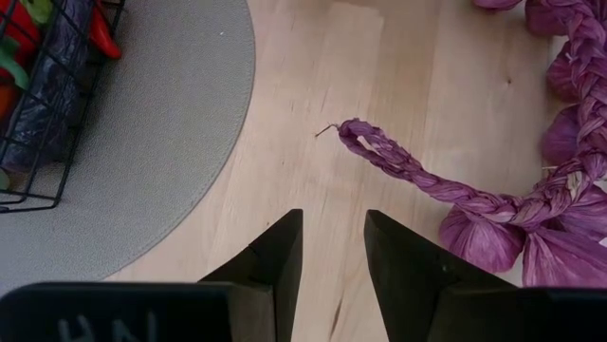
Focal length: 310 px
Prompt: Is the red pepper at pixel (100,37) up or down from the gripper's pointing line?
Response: To aim directly at the red pepper at pixel (100,37), the end effector must shift, in its own frame, up.

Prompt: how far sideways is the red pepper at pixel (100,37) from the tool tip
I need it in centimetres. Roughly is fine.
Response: Something like 18 centimetres left.

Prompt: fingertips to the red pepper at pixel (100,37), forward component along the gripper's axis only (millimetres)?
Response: The red pepper at pixel (100,37) is 172 millimetres ahead.

